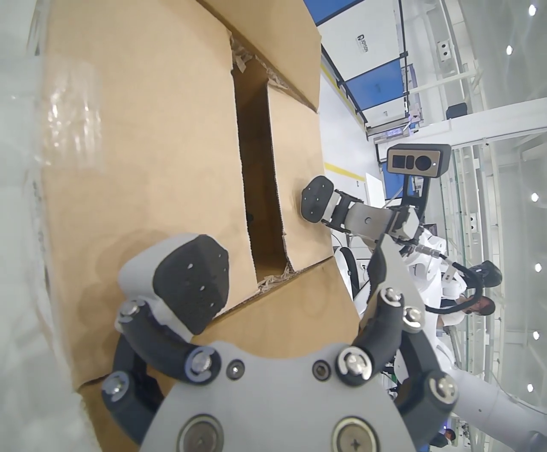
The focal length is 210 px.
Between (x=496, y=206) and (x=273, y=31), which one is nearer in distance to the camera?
(x=273, y=31)

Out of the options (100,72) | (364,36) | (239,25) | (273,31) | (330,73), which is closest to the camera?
(100,72)

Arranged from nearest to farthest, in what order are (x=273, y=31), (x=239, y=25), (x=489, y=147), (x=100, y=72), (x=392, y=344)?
(x=392, y=344) → (x=100, y=72) → (x=239, y=25) → (x=273, y=31) → (x=489, y=147)

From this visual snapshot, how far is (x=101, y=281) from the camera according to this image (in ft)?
0.278

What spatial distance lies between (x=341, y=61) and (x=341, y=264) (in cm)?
310.7

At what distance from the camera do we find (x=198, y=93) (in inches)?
5.29

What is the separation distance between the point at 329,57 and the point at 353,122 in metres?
1.668

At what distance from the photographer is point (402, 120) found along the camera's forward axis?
483.5 cm

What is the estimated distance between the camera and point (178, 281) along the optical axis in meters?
0.086

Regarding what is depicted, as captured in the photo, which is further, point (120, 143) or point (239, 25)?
point (239, 25)

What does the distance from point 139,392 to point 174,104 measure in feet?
0.464

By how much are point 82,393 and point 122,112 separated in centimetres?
12.5

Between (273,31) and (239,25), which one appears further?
(273,31)

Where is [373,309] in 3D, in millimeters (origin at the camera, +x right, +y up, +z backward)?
(37, -33, -80)

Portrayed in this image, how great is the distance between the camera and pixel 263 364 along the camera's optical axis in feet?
0.198

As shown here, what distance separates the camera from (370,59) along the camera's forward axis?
300.9 centimetres

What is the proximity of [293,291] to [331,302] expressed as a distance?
8.6 centimetres

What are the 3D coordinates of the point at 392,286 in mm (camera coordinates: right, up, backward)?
(48, -25, -85)

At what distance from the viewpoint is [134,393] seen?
0.204 feet

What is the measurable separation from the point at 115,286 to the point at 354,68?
4.233 meters

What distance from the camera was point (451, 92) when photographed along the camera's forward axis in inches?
180.03

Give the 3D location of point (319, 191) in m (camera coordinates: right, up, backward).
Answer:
(0.051, 0.044, -0.257)

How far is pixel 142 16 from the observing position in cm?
10.2
